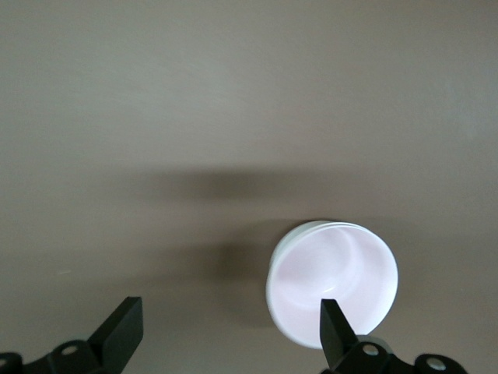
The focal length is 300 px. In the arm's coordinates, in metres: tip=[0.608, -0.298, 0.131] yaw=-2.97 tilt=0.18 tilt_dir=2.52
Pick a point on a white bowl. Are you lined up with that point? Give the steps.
White bowl: pixel (339, 261)
Going straight down, the gripper lands at: (223, 222)
Offset right in the image ≈ 0.122 m
Offset up in the image ≈ -0.050 m
Image right, in the arm's axes = (cos(yaw), sin(yaw)) = (cos(-2.97), sin(-2.97)) = (-0.985, -0.171)
Image up, in the arm's axes = (-sin(yaw), cos(yaw)) = (0.171, -0.985)
Move = offset right × image right + offset up × image up = 0.122 × (-0.985, -0.171) + (-0.050) × (0.171, -0.985) = (-0.129, 0.028) m
Goal = tip + move = (0.608, -0.298) + (-0.129, 0.028) = (0.479, -0.270) m
Distance to move = √((-0.129)² + 0.028²) = 0.132 m
Lined up (within 0.02 m)? 0.132 ≥ 0.02, so no
